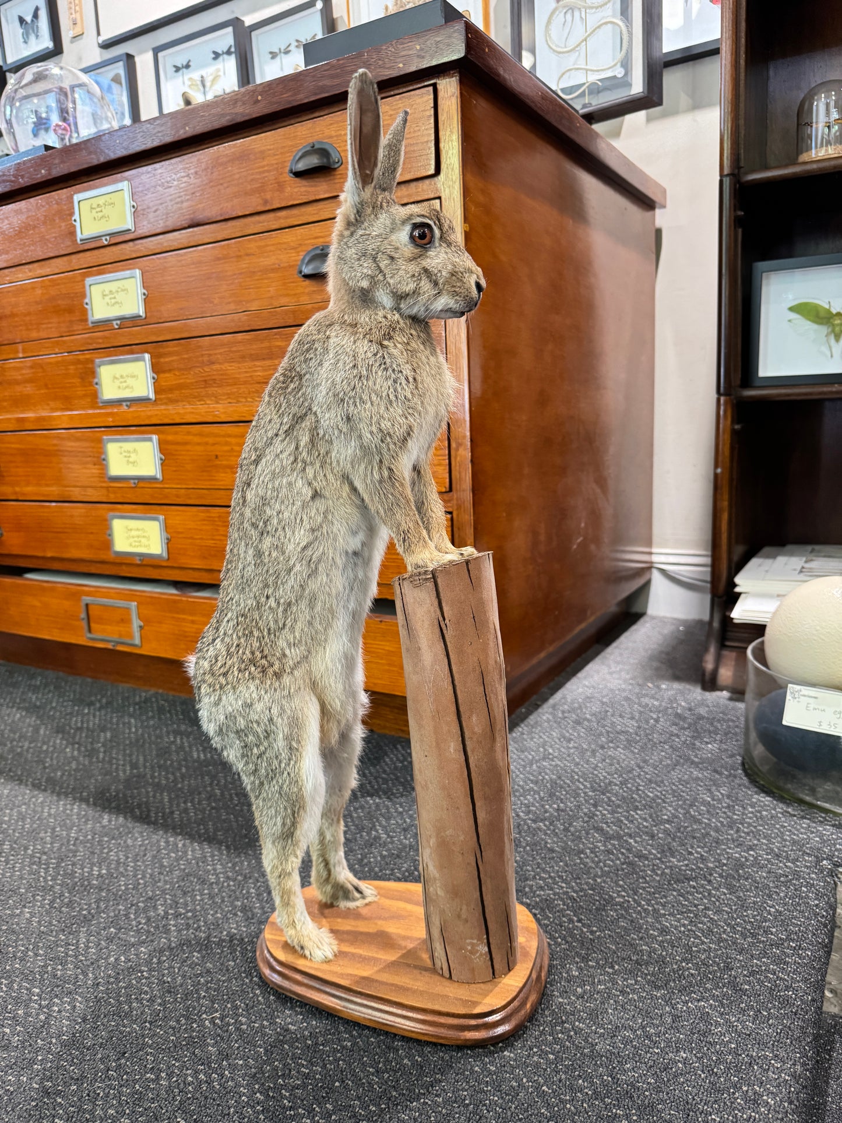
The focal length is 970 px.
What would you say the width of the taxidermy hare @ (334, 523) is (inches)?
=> about 7.8 in
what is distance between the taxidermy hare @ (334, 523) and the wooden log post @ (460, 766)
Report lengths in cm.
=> about 22.5 cm
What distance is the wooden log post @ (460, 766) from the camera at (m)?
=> about 0.791 m
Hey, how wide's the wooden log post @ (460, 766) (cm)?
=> about 7.8 cm
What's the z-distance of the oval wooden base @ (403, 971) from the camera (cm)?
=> about 83.1 cm
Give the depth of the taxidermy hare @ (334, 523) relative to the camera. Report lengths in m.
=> about 0.792 m
